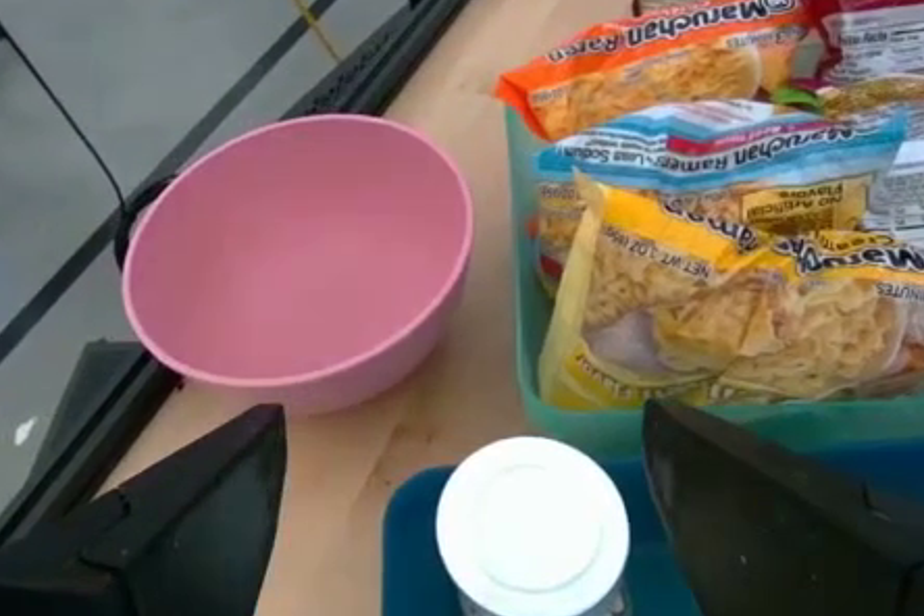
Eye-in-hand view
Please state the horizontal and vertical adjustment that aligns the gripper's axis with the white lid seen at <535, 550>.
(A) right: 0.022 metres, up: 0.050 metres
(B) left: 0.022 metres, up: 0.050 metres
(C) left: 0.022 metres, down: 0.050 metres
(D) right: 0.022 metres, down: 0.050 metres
(D) right: 0.022 metres, down: 0.050 metres

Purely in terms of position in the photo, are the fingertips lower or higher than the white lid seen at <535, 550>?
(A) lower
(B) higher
(B) higher

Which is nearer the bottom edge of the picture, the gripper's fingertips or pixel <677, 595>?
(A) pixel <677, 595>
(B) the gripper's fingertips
(A) pixel <677, 595>

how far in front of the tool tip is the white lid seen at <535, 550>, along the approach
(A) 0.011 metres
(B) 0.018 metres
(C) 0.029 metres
(C) 0.029 metres

